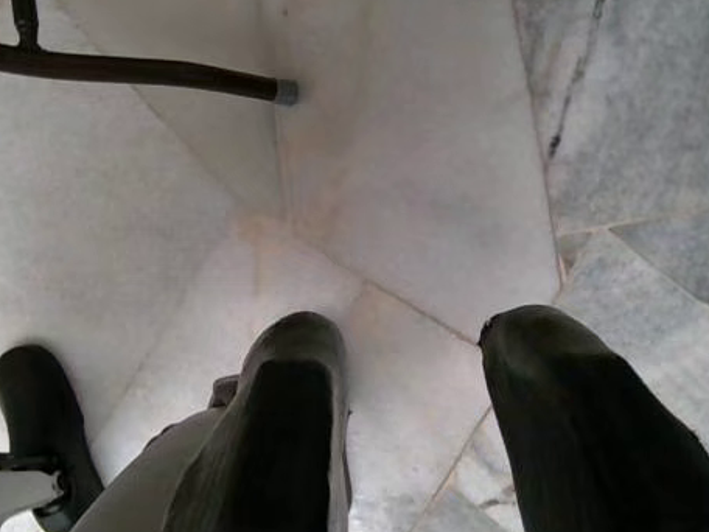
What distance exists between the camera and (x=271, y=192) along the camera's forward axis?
629 millimetres

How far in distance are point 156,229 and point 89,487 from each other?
0.865ft

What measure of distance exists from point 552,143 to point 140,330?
45.4 centimetres

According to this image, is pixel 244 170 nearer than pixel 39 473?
No

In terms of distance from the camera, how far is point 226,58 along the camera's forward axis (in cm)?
62.6

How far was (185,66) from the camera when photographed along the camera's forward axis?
54.0 centimetres

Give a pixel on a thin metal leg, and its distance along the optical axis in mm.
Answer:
(61, 61), 485 mm

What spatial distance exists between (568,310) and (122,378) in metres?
0.455

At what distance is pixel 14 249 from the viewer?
626 millimetres

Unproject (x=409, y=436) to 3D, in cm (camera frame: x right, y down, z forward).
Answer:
(5.5, 17.1, 63.2)

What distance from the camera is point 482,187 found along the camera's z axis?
2.070 ft

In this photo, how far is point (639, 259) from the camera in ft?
2.081

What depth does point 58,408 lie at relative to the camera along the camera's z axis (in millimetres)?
599

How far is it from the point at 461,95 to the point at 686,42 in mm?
229

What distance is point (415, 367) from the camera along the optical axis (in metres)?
0.631

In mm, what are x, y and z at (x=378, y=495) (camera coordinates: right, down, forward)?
(24, 232, 633)

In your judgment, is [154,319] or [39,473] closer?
[39,473]
